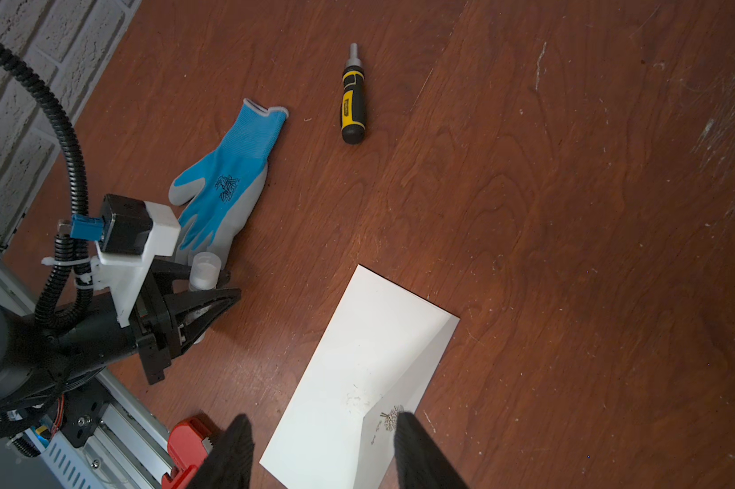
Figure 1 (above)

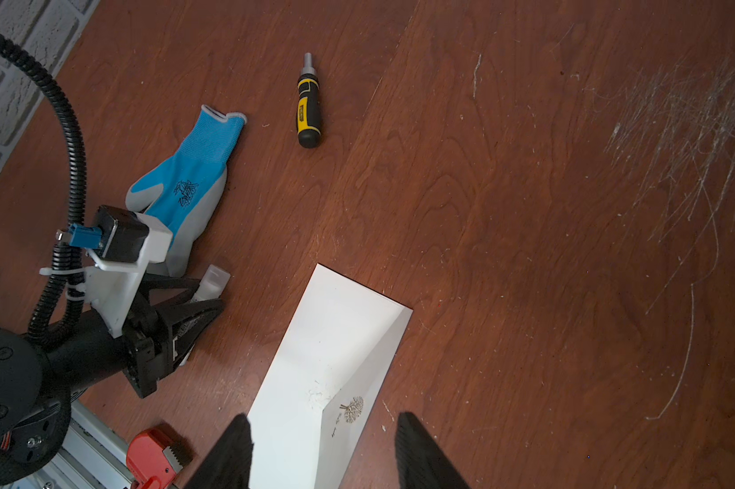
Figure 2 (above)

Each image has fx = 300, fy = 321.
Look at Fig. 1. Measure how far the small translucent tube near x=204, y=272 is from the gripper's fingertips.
It measures 0.238m.
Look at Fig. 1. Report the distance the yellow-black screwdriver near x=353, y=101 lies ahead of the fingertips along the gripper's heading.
Approx. 0.307m.
